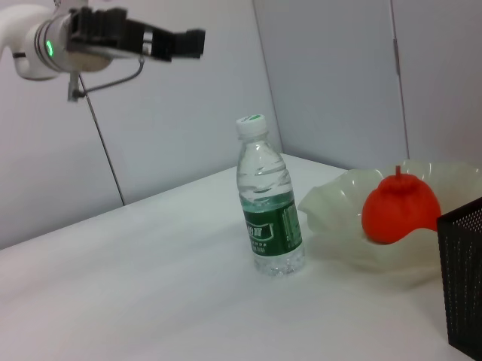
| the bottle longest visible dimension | 181mm. |
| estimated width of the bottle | 56mm. |
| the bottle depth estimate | 475mm. |
